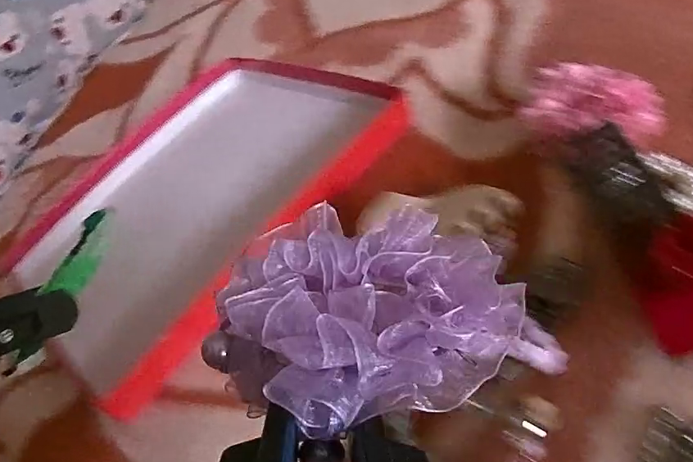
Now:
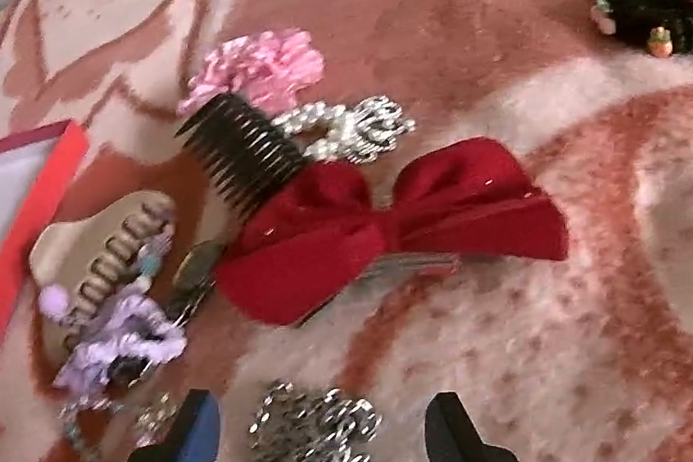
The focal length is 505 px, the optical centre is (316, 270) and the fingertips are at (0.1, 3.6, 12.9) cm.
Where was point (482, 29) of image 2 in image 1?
out of view
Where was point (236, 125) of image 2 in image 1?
[607, 155]
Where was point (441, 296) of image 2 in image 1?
out of view
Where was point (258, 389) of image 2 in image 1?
[643, 411]
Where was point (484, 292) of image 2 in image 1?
out of view
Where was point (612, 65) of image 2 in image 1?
out of view
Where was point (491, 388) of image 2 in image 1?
out of view
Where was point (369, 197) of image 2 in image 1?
out of view
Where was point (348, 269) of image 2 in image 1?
out of view
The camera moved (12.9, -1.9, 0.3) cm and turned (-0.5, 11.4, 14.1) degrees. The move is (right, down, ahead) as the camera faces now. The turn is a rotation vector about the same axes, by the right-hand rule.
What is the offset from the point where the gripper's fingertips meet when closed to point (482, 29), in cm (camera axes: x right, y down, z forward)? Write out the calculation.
Match in image 1: out of view, so can't triangulate
Estimated depth ≈ 25.3 cm
Right of the camera ≈ 9.4 cm
Down from the camera ≈ -13.7 cm
From the fingertips = (right, down, depth) - fingertips = (9.4, -13.7, 25.3) - (0.1, 3.6, 12.9) = (9.3, -17.3, 12.4) cm
Between the fingers? no
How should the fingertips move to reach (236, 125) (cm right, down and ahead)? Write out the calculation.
Match in image 1: (607, 155)
Lens distortion: too large to triangulate
Estimated depth ≈ 24.0 cm
Right of the camera ≈ -4.0 cm
Down from the camera ≈ -7.1 cm
From the fingertips = (right, down, depth) - fingertips = (-4.0, -7.1, 24.0) - (0.1, 3.6, 12.9) = (-4.1, -10.7, 11.1) cm
Between the fingers? no
